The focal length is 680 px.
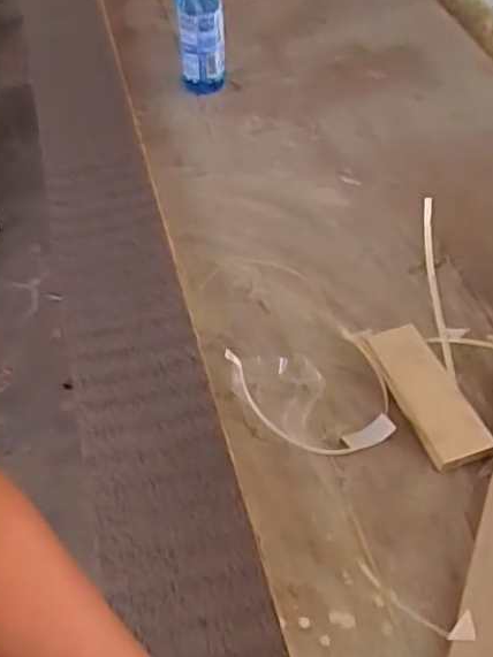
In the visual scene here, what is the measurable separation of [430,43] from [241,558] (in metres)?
0.87

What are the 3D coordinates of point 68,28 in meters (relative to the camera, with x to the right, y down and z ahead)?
(-0.325, -0.539, 1.273)

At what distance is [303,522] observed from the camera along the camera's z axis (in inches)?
22.42

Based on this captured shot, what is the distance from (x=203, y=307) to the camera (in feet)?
2.44

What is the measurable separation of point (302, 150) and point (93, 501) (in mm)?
559

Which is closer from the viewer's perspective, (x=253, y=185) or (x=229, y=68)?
(x=253, y=185)

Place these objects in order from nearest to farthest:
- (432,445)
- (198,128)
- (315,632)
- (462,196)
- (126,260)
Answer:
(315,632), (432,445), (126,260), (462,196), (198,128)

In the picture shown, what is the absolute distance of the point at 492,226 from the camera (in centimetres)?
81.9

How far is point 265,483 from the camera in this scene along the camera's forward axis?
0.60m

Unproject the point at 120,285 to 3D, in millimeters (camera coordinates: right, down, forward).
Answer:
(-137, -45, 738)

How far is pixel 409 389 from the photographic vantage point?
0.65m

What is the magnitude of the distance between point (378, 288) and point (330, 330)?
3.18 inches

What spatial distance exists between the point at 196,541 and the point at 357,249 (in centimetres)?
39.8

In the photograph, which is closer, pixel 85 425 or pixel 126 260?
pixel 85 425

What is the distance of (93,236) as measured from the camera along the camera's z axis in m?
0.81

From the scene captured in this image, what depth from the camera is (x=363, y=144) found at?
92.3 centimetres

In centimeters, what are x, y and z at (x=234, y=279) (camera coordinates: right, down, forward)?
(-1.5, -5.3, 77.1)

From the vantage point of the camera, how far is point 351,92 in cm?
100.6

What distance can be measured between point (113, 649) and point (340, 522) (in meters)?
0.24

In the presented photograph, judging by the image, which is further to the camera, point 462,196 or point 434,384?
point 462,196

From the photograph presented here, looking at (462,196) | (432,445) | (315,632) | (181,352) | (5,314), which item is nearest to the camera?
(315,632)

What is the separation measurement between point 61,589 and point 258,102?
0.79 meters

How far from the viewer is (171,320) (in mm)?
719
